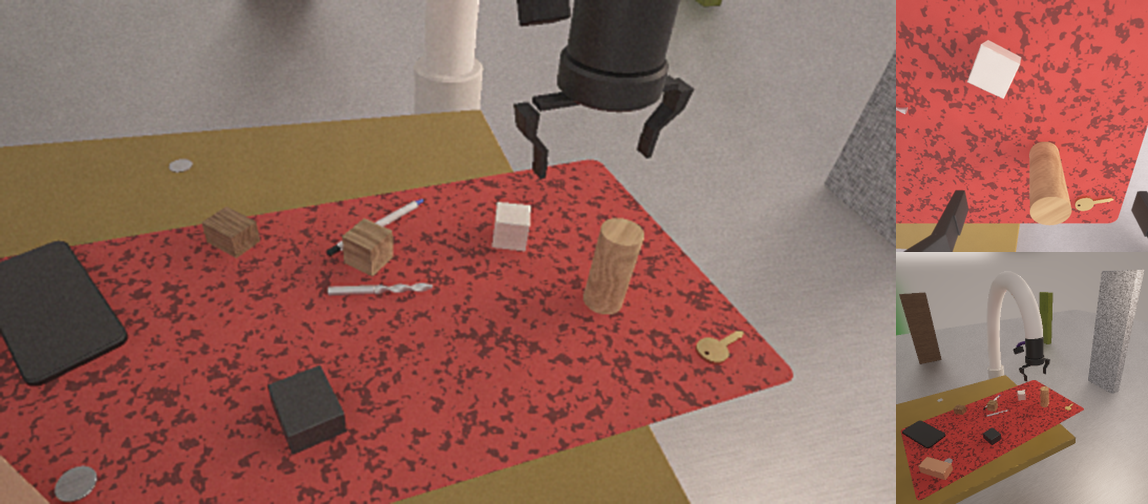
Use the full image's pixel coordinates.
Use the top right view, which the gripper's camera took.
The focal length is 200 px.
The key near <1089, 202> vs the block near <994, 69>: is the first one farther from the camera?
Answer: Yes
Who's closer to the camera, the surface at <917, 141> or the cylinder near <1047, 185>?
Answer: cylinder near <1047, 185>
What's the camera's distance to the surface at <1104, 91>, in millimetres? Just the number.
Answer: 191
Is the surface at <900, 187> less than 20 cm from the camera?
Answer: No
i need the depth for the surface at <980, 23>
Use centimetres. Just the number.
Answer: 16.7
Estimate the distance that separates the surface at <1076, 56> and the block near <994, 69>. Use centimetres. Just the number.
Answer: 7.5
